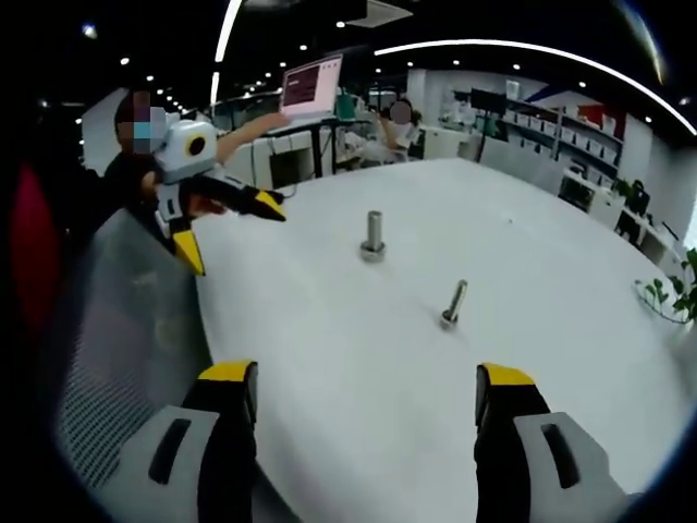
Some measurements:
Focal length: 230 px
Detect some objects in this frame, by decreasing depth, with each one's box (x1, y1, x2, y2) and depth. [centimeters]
black monitor: [470, 89, 508, 115], 208.3 cm
laptop: [267, 56, 342, 135], 66.8 cm
metal bolt: [360, 210, 387, 263], 31.1 cm
metal bolt: [440, 280, 468, 330], 22.1 cm

